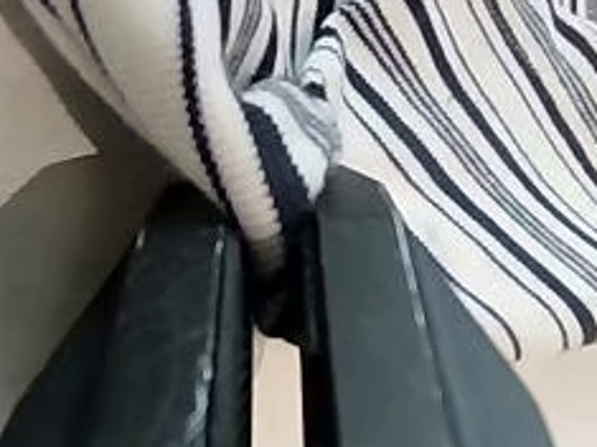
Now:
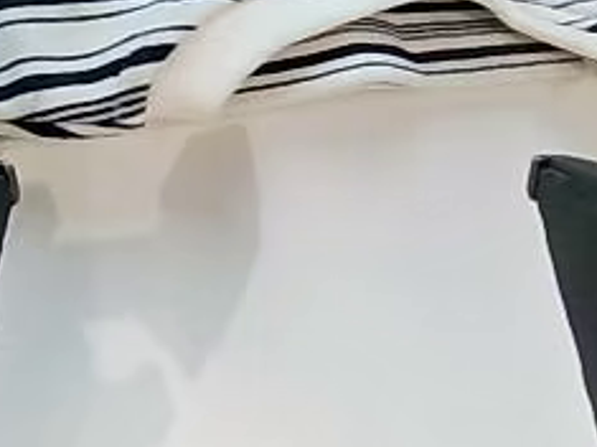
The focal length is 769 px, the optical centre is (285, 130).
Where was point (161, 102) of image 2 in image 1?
moved
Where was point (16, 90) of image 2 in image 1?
moved
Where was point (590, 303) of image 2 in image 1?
on the gripper
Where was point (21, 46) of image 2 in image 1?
moved
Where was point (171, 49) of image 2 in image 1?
moved
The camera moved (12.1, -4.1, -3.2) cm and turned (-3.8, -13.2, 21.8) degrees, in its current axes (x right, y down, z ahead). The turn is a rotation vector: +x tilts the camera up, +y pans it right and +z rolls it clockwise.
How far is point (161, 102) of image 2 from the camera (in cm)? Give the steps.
In image 1: it moved, so can't triangulate
Estimated depth ≈ 17.7 cm
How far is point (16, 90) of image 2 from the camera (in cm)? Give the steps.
In image 1: it moved, so can't triangulate
Estimated depth ≈ 16.4 cm
